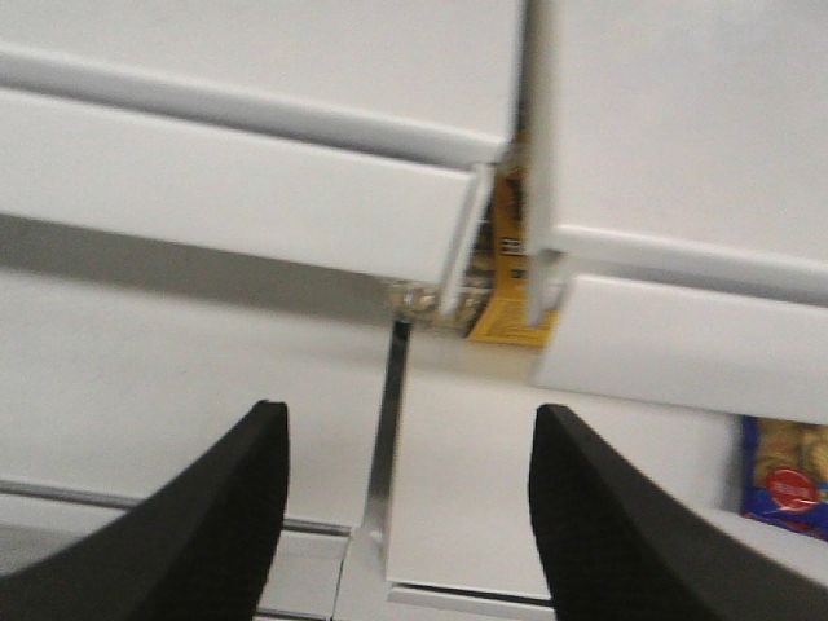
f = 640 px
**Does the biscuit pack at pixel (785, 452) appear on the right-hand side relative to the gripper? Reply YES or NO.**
YES

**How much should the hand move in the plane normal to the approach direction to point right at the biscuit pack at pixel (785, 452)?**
right 24.0 cm and down 17.4 cm

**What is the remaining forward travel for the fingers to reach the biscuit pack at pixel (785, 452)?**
24.4 cm

